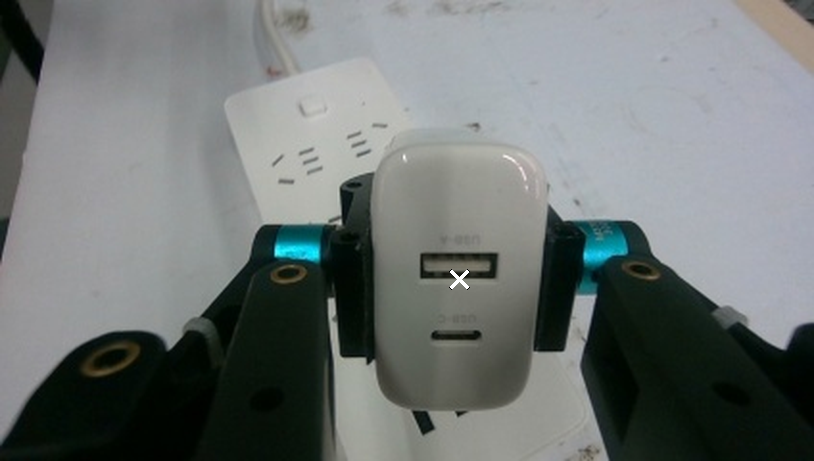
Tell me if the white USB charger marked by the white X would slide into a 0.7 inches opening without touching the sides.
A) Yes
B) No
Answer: B
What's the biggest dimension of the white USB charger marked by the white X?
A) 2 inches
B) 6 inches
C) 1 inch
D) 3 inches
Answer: A
